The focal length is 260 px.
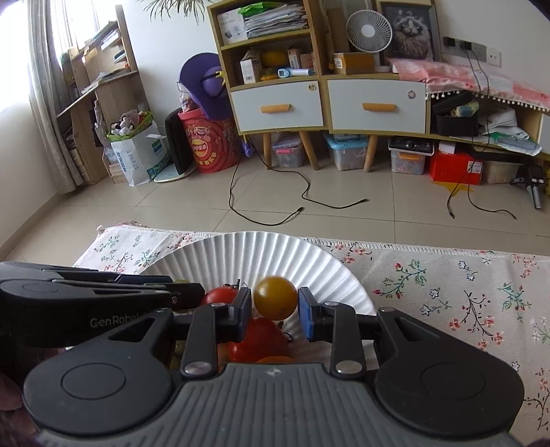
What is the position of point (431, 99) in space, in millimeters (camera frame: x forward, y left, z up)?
(678, -556, 469)

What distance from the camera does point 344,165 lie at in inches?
40.27

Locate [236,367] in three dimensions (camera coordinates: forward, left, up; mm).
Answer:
(56, 9, -33)

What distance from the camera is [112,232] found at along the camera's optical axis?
0.360m

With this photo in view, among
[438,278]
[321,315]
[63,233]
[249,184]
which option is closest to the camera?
[321,315]

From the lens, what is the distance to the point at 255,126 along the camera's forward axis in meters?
0.994

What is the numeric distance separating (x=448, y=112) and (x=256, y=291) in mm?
944

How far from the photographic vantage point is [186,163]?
1.283 metres

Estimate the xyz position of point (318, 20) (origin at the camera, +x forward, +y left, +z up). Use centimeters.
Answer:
(68.0, -16.7, 77.6)

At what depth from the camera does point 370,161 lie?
0.960m

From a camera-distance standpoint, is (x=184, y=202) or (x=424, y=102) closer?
(x=424, y=102)

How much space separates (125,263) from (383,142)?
3.257ft

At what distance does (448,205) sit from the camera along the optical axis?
29.25 inches

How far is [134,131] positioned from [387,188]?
1.312 metres

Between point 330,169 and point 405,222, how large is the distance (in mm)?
445

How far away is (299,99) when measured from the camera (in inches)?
33.88

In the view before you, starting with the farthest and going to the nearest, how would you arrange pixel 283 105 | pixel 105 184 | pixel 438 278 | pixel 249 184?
pixel 105 184 > pixel 249 184 > pixel 283 105 > pixel 438 278

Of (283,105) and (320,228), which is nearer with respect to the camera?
(320,228)

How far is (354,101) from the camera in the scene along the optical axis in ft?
2.604

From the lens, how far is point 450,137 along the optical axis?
28.43 inches

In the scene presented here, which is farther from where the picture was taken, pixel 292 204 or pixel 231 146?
pixel 231 146

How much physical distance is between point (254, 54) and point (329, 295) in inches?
41.39

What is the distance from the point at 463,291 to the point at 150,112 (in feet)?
5.413
